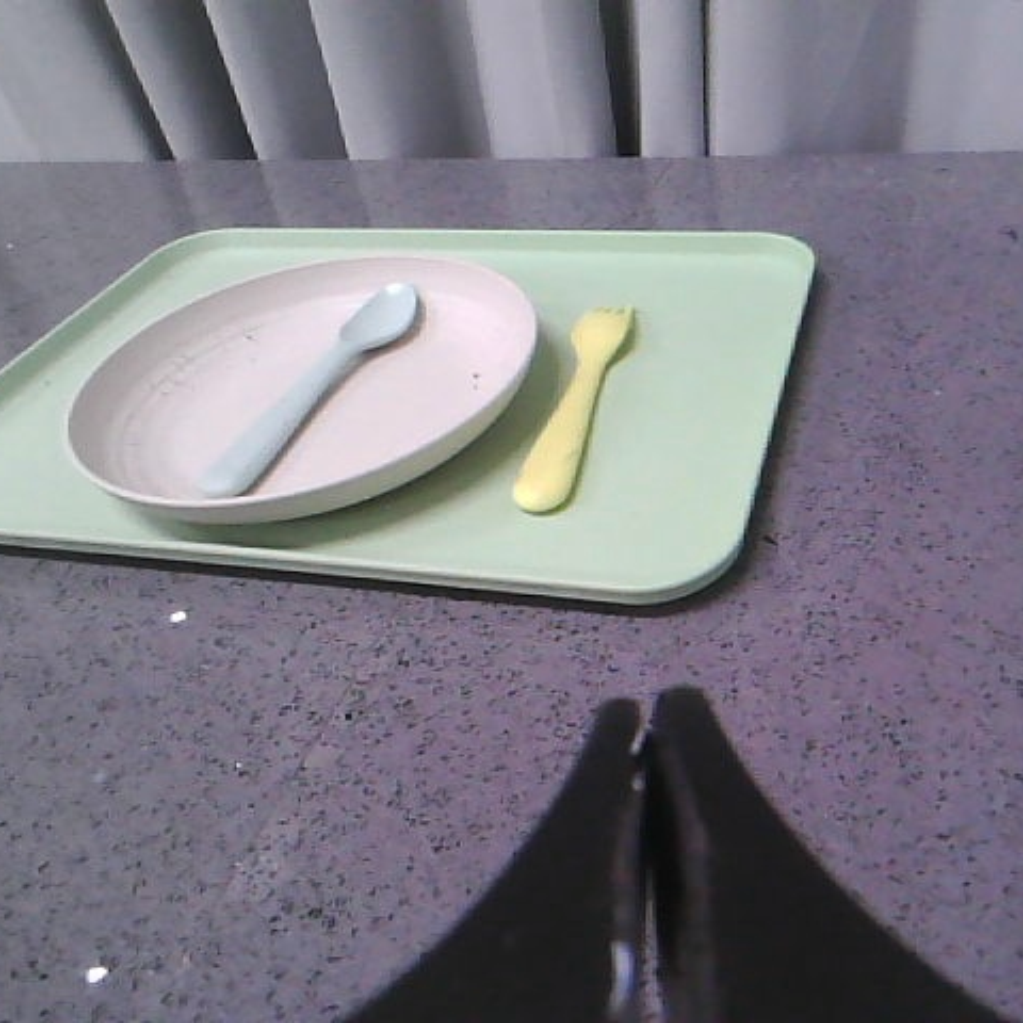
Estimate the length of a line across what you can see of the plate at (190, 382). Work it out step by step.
Actual size ≈ 19.1 cm
Edge pixels: (69, 449), (536, 332)
Size in the image = √((536 − 69)² + (449 − 332)²) = 481 px
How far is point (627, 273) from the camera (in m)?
0.542
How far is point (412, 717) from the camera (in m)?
0.326
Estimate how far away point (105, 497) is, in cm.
43.0
